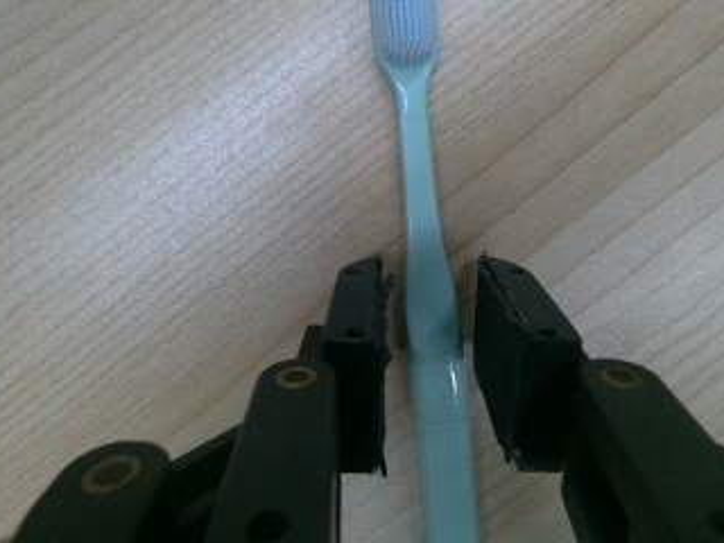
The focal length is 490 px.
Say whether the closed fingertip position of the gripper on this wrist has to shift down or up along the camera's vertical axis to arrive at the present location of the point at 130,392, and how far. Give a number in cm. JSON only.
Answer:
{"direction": "down", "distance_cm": 2.1}

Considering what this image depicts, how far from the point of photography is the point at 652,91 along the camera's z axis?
10.0 centimetres

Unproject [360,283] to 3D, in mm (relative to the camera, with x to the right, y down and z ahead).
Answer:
(0, 2, 84)

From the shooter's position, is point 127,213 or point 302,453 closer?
point 302,453

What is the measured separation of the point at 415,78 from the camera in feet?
0.315

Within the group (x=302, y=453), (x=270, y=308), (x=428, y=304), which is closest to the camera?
(x=302, y=453)

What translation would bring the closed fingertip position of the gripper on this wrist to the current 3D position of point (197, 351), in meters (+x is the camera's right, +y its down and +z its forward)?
(-0.051, 0.011, 0.001)

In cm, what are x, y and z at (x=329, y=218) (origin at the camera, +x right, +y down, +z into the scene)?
(-0.7, -1.1, 10.7)

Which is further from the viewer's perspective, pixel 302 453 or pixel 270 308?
pixel 270 308

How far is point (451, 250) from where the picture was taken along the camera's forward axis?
0.108 meters

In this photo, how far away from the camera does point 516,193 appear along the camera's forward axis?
0.105 meters

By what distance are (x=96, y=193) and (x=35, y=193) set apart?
0.042ft

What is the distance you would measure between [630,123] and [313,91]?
0.219 feet

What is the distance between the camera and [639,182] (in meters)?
0.104

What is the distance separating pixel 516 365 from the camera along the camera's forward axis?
0.073 meters

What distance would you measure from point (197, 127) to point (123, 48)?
0.020 meters

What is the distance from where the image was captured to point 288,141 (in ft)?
0.338

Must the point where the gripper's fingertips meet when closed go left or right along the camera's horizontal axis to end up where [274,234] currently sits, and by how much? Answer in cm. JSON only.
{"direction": "left", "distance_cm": 3.3}

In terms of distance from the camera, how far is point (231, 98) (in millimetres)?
101

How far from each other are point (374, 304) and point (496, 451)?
0.183ft

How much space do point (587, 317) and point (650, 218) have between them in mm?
26

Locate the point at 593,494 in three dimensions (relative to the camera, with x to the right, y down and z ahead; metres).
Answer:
(0.032, 0.031, 0.066)

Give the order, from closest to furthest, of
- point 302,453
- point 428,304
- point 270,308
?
point 302,453 < point 428,304 < point 270,308

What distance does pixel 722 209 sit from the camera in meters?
0.105

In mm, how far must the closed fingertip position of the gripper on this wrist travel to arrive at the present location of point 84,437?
87

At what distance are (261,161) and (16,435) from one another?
0.089 m

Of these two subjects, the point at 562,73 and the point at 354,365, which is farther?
the point at 562,73
